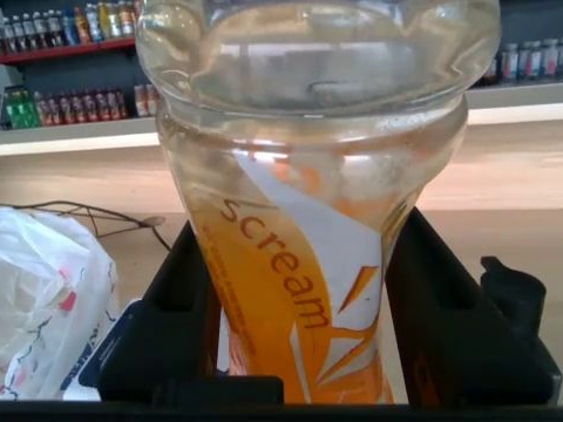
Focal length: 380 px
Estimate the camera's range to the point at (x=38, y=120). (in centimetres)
It's 211.3 cm away.
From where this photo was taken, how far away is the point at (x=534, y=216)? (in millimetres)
519 mm.
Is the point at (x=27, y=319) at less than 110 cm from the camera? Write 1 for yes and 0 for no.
1
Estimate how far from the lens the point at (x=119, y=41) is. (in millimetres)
1978 mm.
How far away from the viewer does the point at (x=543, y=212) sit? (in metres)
It's roughly 0.524 m from the lens.
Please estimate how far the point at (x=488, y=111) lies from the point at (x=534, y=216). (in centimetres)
It comes to 16.2 cm.
